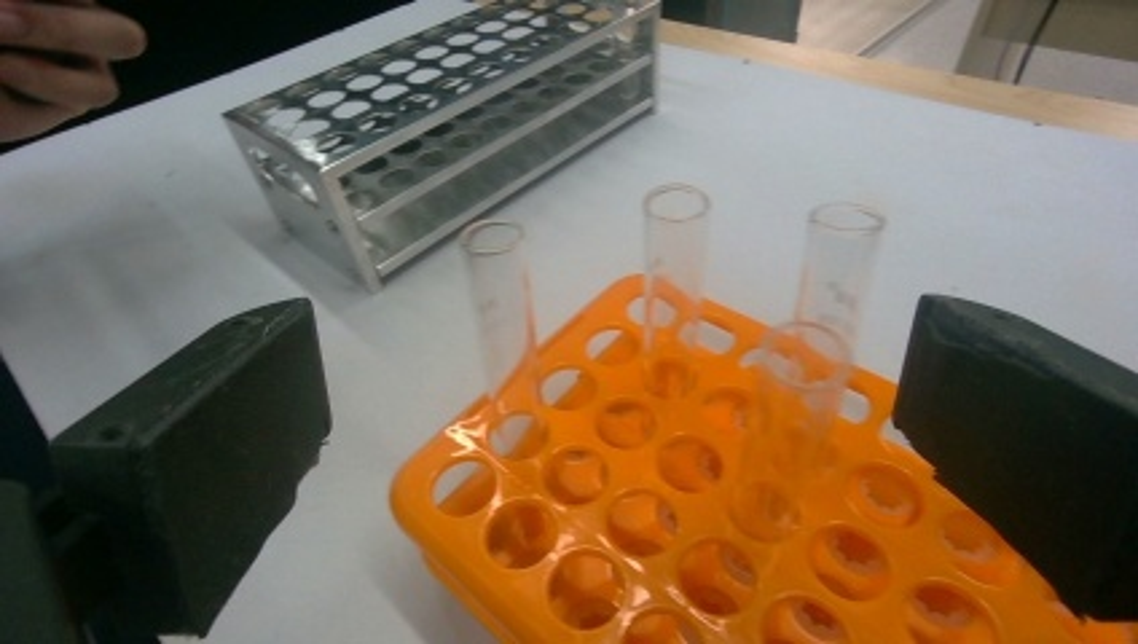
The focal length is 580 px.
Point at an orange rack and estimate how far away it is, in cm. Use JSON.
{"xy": [562, 516], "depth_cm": 15.2}
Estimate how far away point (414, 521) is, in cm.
15.7
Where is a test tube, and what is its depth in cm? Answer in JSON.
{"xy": [677, 205], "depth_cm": 13.6}
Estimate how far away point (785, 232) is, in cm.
30.6
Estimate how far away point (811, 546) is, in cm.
14.3
